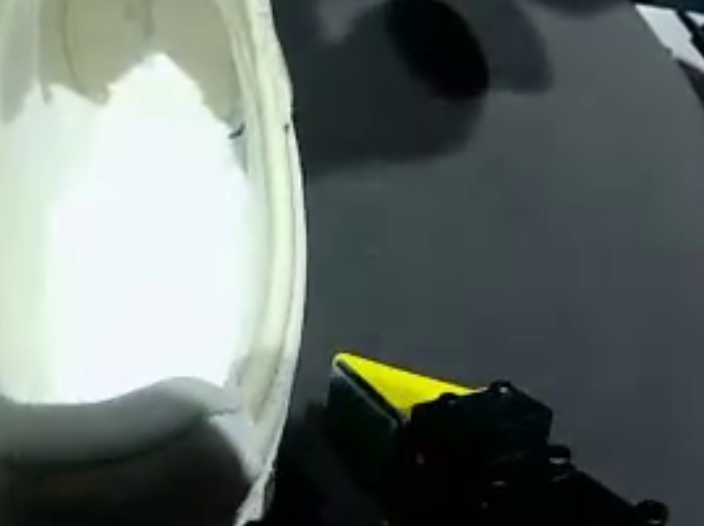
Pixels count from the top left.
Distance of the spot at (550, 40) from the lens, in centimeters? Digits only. 29.5
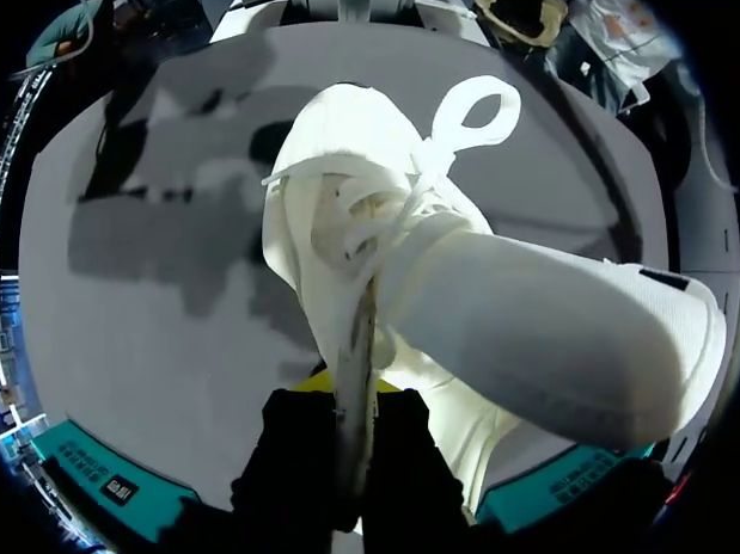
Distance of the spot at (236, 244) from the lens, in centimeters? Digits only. 19.1
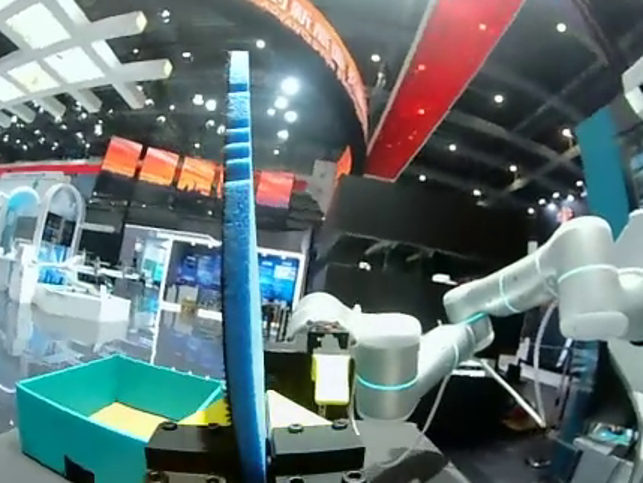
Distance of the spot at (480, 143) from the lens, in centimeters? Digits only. 532.7
